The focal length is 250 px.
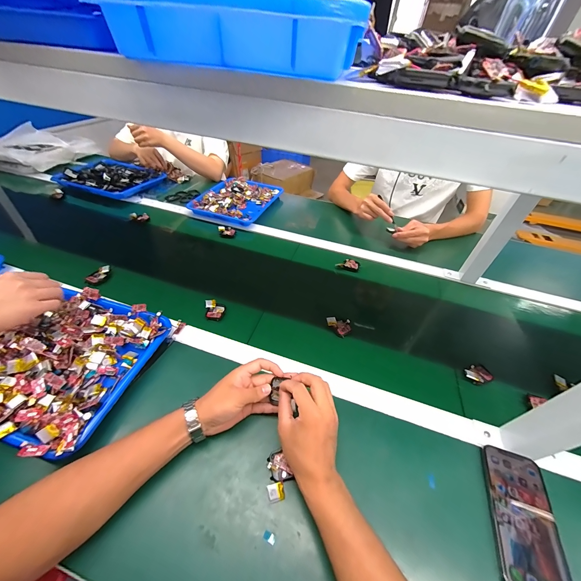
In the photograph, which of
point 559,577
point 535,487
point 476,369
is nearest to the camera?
point 559,577

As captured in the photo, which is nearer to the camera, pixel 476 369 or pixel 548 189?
pixel 548 189

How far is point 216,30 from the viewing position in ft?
0.65

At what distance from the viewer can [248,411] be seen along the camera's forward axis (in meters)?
0.40

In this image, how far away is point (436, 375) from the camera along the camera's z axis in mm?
501

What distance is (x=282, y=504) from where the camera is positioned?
0.34 m

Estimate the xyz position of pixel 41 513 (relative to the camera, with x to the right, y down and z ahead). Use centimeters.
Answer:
(-25.6, 23.0, 26.2)

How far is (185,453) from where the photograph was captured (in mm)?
357

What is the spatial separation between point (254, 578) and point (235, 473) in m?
0.10

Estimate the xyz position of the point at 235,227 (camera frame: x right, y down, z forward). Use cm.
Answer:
(-17.4, -20.0, 80.0)

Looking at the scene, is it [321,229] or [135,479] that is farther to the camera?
[321,229]

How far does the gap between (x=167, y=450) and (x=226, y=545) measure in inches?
5.13

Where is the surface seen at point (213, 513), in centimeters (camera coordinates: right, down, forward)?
(-9.7, 28.2, 32.2)

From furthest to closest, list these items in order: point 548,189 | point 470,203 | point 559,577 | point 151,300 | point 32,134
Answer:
1. point 32,134
2. point 470,203
3. point 151,300
4. point 559,577
5. point 548,189

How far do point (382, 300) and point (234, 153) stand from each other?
70.52 inches

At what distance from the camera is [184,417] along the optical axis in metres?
0.35

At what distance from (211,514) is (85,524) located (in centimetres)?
13.6

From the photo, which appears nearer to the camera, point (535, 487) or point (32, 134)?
point (535, 487)

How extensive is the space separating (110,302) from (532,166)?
0.66 meters

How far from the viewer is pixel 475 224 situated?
0.81m

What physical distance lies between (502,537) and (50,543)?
519mm

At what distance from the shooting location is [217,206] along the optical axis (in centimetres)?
85.2

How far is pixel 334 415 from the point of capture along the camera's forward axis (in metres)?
0.33
